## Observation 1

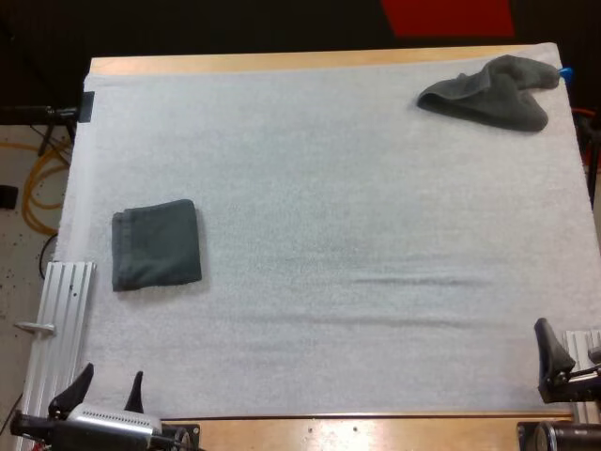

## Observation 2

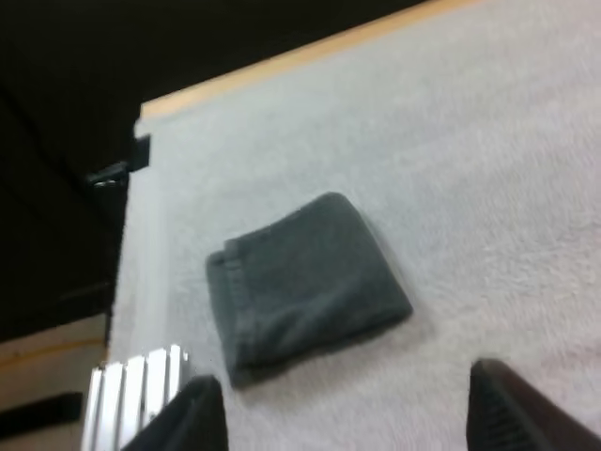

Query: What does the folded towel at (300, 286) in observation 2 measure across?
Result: Just about 0.143 m.
